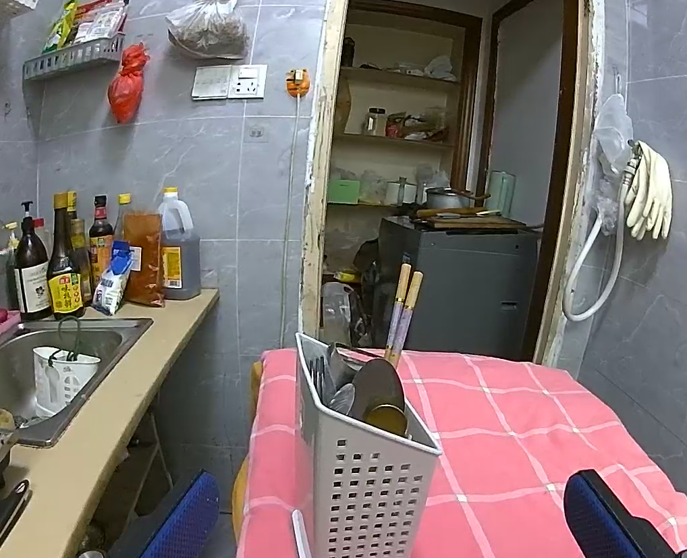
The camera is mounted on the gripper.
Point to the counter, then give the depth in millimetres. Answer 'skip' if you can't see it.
(82, 458), 355 millimeters
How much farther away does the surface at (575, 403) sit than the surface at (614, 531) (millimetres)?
460 millimeters
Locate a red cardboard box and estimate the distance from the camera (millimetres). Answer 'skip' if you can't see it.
skip
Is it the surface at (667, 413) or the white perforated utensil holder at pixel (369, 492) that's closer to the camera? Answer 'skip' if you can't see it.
the white perforated utensil holder at pixel (369, 492)
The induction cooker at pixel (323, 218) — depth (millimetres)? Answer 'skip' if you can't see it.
skip
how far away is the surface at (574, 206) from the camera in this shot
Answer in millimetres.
1027 millimeters
